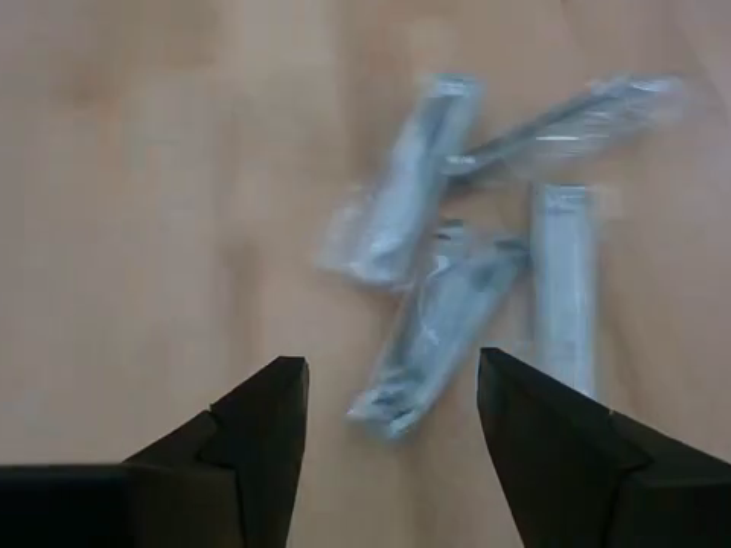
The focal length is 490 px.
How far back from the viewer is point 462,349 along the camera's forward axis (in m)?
0.15

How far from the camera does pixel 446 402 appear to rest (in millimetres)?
150

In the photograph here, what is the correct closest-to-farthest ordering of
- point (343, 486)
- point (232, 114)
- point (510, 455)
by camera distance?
point (510, 455) → point (343, 486) → point (232, 114)

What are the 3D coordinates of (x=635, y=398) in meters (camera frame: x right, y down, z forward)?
(0.081, 0.037, 0.149)

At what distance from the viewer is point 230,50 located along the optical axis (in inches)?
7.97

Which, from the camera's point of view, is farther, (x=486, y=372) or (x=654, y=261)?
(x=654, y=261)

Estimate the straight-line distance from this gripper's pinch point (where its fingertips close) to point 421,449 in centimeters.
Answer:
4.8

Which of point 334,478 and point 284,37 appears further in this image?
point 284,37

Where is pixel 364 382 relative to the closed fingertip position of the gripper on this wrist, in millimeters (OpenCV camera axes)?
(-6, 13, 42)

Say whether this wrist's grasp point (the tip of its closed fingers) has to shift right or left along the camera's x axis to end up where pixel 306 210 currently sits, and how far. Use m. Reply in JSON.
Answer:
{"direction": "left", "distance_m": 0.026}

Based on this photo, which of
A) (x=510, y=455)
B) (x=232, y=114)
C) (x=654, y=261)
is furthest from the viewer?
(x=232, y=114)

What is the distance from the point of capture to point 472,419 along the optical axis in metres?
0.15

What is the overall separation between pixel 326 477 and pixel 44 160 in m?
0.15

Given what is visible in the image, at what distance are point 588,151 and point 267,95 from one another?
0.12m

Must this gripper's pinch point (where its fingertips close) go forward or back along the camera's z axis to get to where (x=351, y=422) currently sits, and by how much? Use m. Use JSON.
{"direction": "forward", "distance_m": 0.038}

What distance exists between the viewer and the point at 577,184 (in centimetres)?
17.8

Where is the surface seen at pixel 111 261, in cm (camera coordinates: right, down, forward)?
(-8.7, -0.4, 16.6)

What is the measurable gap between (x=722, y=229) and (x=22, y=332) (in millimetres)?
237

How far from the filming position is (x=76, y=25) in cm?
20.7

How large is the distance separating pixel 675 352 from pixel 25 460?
0.20 metres

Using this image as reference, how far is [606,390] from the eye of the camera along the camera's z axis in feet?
0.49

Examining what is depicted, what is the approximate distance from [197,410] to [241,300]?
3.7 centimetres

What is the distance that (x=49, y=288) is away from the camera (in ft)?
0.53

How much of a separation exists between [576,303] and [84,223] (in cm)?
16.8

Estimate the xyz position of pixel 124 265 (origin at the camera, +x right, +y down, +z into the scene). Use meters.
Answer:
(-0.083, -0.003, 0.165)

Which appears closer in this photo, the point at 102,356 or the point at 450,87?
the point at 102,356

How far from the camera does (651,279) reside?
0.16 metres
